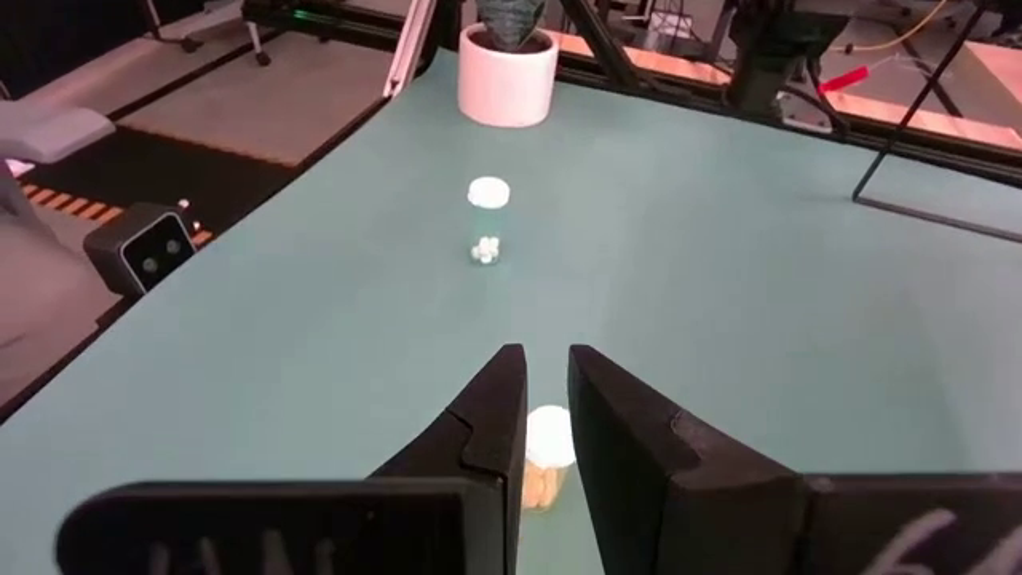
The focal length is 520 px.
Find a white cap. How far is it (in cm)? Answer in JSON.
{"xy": [548, 424], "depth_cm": 22.3}
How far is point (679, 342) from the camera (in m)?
0.344
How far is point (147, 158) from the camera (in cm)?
191.0
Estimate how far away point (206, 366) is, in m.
0.299
